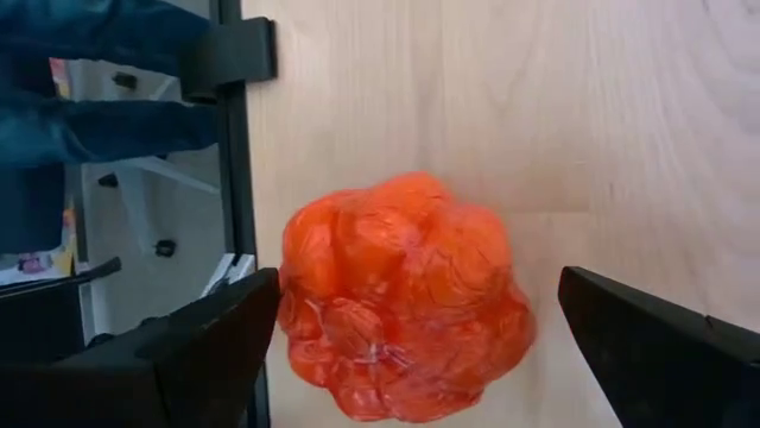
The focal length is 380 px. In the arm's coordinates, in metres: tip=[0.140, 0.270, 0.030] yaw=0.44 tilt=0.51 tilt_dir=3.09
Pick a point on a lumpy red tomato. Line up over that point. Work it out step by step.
Lumpy red tomato: at (398, 238)
Where the gripper would land: (418, 281)
Offset right in the picture ≈ -0.003 m
Offset up in the picture ≈ 0.013 m
Picture right, in the arm's axes = (cos(yaw), sin(yaw)) = (cos(0.44), sin(0.44)) = (0.905, 0.426)
Picture up, in the arm's axes = (-sin(yaw), cos(yaw)) = (-0.426, 0.905)
Move = offset right × picture right + offset up × picture up = -0.003 × (0.905, 0.426) + 0.013 × (-0.426, 0.905) = (-0.008, 0.010) m
New position = tip + move = (0.140, 0.270) + (-0.008, 0.010) = (0.132, 0.280) m
Length of the move = √((-0.008)² + 0.010²) = 0.013 m
Lined up already (within 0.02 m)? 0.013 < 0.02, so yes
